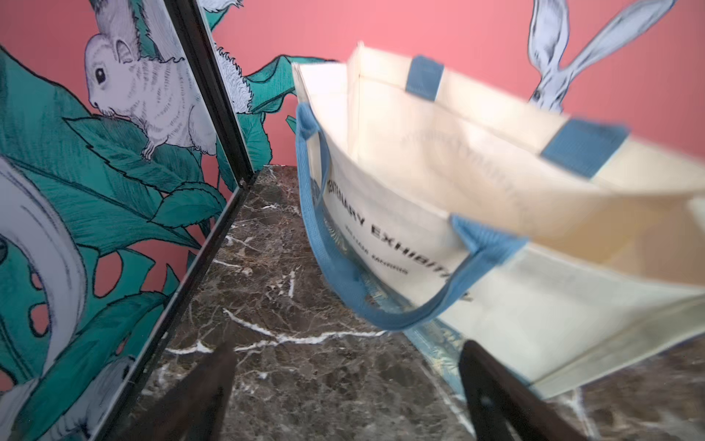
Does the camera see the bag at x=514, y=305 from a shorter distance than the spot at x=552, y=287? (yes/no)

No

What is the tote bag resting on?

The tote bag is on a dark brown marbled surface with white veins.

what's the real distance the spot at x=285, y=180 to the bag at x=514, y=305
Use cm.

42.6

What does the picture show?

An open cream tote bag with blue handles on a brown marbled surface, in front of a pink wall with leaf and animal drawings.

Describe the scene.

A cream tote bag with blue handles and printed lettering sits open on a dark brown marbled surface with white veins. Behind it is a pink wall decorated with green leaves and pale animals, and a black-framed reflective panel stands on the left. Two blurry dark gripper fingers show at the bottom edge.

